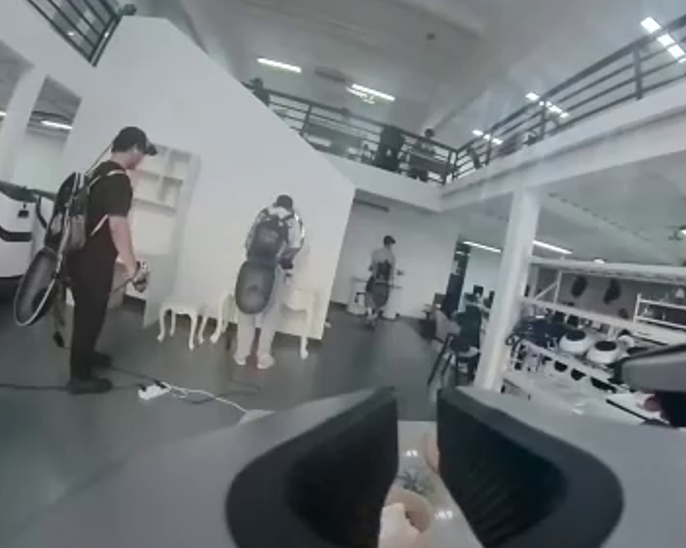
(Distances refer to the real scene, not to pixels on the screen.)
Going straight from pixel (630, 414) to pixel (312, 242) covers 3.81m.
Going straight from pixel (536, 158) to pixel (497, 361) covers 2.33m.
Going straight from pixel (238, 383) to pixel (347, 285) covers 3.73m.
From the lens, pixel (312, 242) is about 3.63m away.
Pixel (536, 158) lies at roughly 2.51m from the camera.
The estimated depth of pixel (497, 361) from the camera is 2.97m.
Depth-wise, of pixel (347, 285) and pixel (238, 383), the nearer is pixel (238, 383).
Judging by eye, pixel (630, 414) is 1.69m from the camera.
